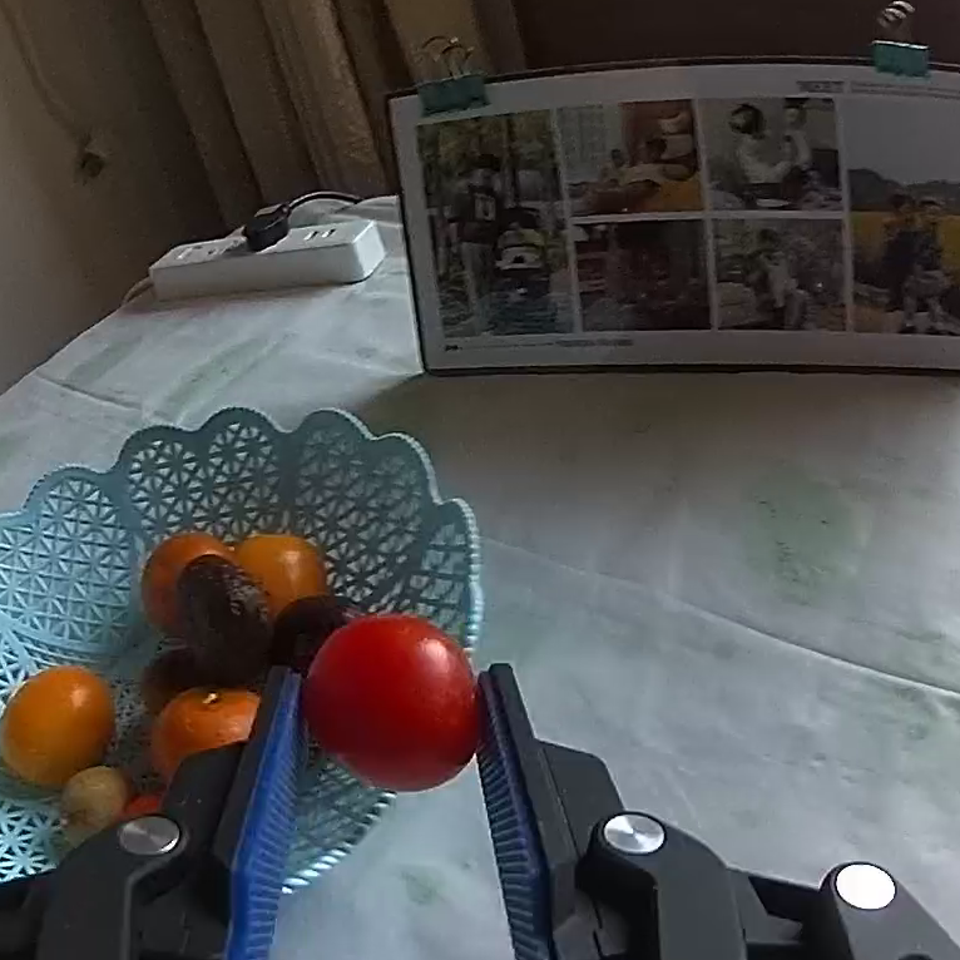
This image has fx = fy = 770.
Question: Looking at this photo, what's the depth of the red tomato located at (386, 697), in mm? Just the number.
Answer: 111

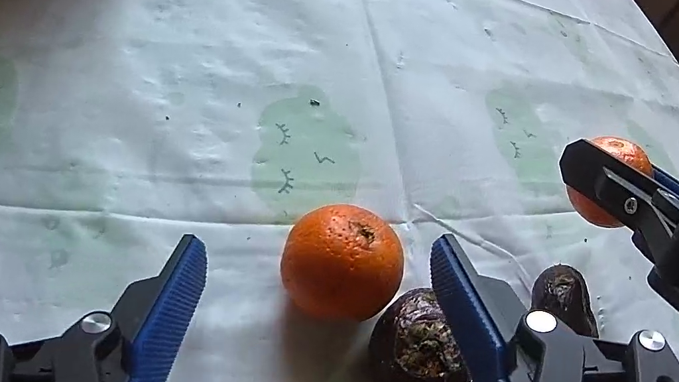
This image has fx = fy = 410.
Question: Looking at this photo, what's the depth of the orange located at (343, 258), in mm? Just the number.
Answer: 112

